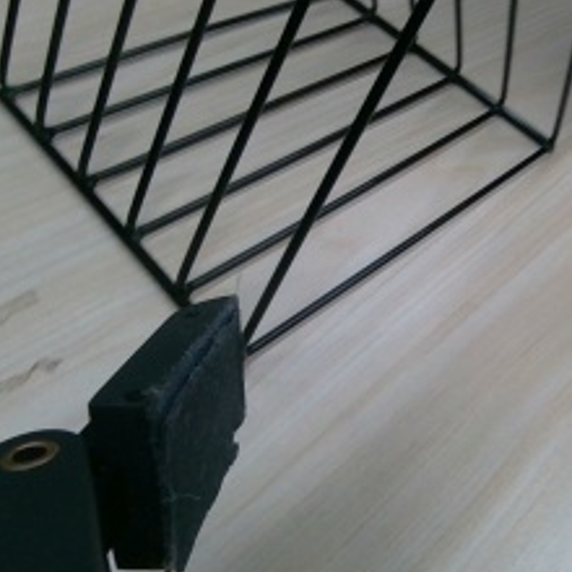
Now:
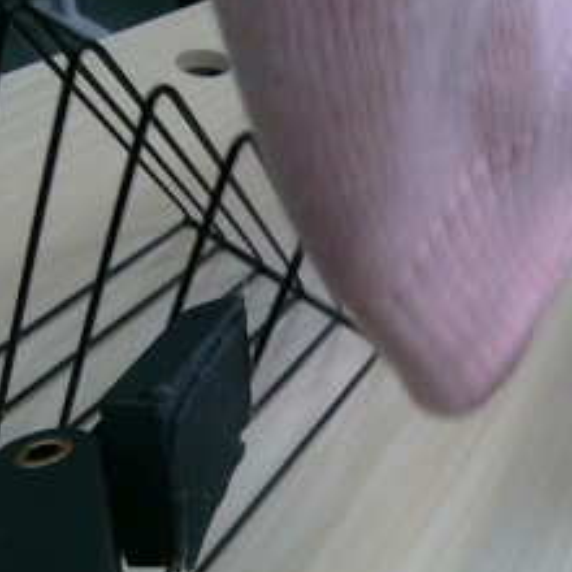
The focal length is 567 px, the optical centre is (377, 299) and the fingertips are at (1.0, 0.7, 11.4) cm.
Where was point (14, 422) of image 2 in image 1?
[110, 132]
